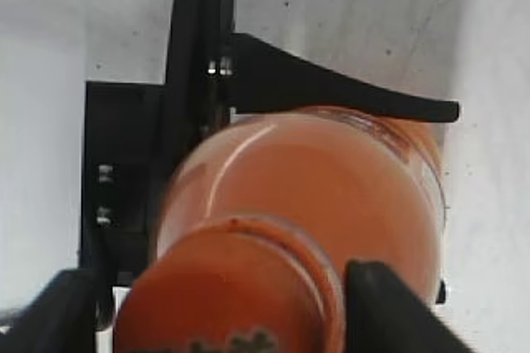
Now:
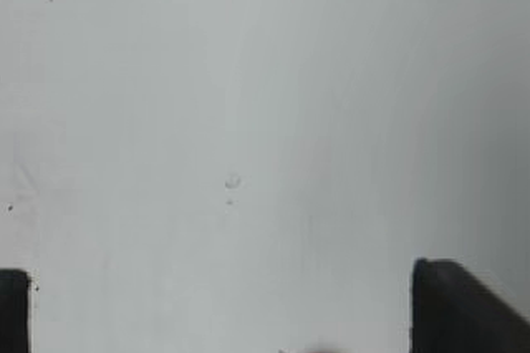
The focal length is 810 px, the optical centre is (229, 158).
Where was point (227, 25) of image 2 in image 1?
out of view
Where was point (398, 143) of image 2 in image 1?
out of view
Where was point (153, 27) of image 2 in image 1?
out of view
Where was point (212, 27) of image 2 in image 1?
out of view
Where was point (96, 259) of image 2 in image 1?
out of view
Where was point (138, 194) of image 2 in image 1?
out of view
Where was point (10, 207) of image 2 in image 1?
out of view
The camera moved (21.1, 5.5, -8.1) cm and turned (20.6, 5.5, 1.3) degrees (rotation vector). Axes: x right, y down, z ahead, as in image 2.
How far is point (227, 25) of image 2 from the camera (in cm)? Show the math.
Match in image 1: out of view, so can't triangulate
Depth ≈ 39.6 cm
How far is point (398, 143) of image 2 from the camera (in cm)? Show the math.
Match in image 1: out of view, so can't triangulate
Depth ≈ 37.1 cm
